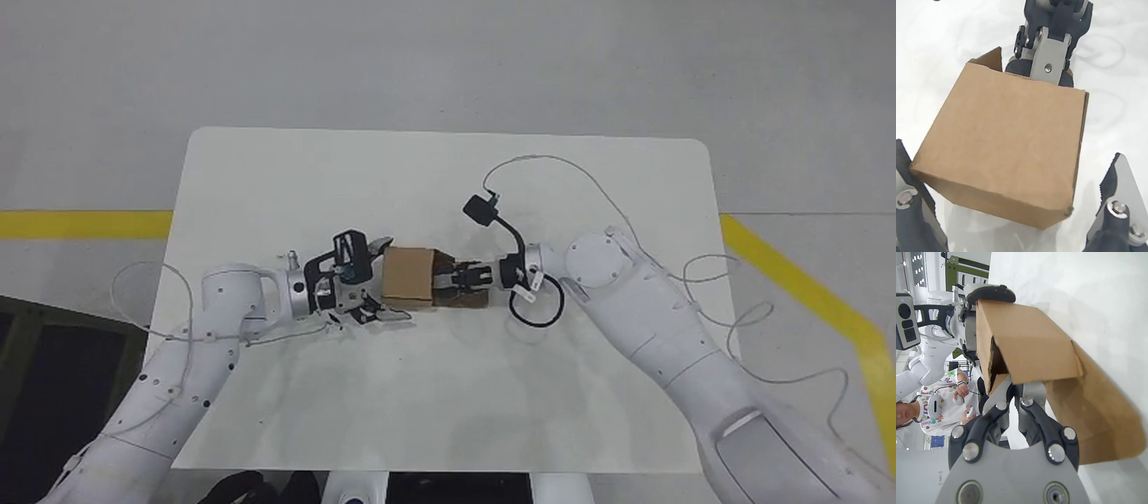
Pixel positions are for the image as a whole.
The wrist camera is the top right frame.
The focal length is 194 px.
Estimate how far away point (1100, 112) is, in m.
0.214
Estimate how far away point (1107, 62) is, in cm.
25.1
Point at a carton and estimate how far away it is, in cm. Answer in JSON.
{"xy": [1007, 148], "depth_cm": 10.2}
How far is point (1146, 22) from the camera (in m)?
0.296
